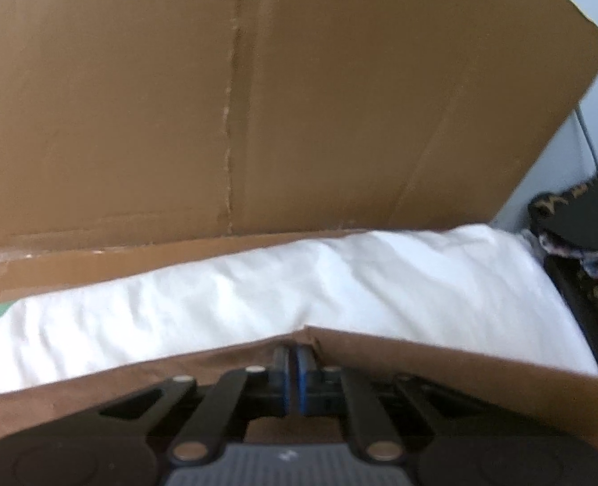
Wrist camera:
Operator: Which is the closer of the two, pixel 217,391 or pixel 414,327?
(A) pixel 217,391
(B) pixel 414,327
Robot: A
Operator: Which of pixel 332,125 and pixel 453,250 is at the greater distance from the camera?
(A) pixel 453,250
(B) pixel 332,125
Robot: A
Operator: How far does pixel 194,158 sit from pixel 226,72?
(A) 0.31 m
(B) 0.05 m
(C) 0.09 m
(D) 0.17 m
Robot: B
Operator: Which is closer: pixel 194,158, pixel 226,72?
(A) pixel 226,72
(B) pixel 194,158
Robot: A
